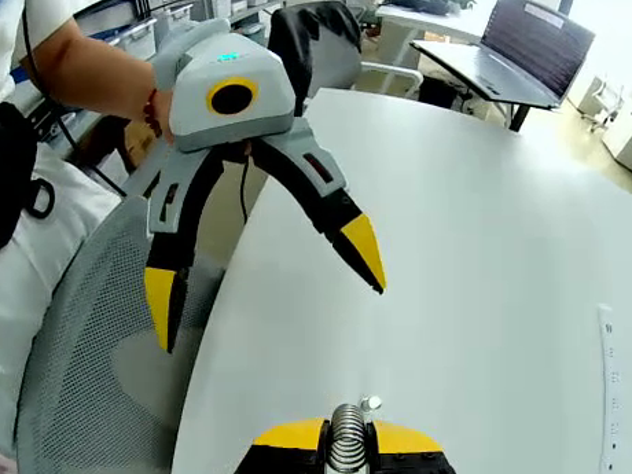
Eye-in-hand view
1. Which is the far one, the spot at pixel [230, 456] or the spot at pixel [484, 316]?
the spot at pixel [484, 316]
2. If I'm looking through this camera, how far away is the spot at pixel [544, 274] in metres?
approx. 0.470 metres
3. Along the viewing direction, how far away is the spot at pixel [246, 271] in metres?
approx. 0.346 metres
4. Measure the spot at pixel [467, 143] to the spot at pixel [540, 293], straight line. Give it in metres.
approx. 0.405 metres
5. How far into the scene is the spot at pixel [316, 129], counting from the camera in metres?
approx. 0.567 metres
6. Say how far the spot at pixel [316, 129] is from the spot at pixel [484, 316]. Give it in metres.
approx. 0.475 metres
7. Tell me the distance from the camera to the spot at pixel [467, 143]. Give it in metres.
approx. 0.645 metres
